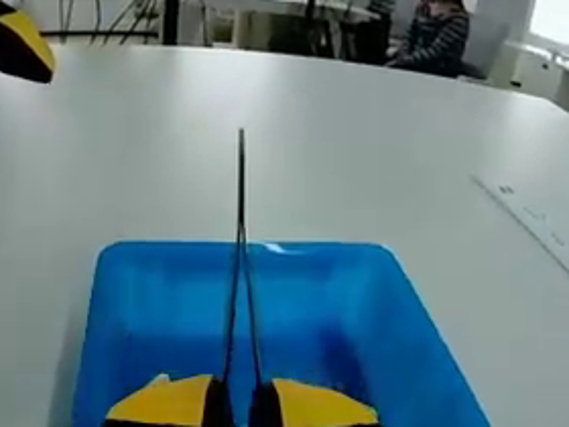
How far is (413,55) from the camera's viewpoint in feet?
6.26

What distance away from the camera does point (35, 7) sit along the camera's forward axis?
349.7 cm

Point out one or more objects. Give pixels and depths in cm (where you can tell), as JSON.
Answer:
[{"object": "tweezers", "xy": [240, 251]}, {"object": "blue container", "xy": [366, 324], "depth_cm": 18.6}]

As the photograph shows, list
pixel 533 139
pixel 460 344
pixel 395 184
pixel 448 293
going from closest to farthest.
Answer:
1. pixel 460 344
2. pixel 448 293
3. pixel 395 184
4. pixel 533 139

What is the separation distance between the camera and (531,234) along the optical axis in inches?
12.90

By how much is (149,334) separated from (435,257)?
0.19 metres

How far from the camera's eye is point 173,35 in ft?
3.02

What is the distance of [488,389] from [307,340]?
3.83 inches

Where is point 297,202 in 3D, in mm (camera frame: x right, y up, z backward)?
(10, 8, -312)

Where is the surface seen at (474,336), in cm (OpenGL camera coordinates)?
(10.7, -7.0, -21.8)

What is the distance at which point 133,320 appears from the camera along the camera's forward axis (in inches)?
6.59

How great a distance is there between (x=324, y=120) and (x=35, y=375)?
39.2cm

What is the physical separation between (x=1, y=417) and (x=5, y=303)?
67mm

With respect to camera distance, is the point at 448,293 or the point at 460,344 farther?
the point at 448,293

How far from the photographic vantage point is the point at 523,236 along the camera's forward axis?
1.056 ft

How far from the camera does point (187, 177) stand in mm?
315

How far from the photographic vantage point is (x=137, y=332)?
17.2 centimetres

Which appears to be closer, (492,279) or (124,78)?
(492,279)
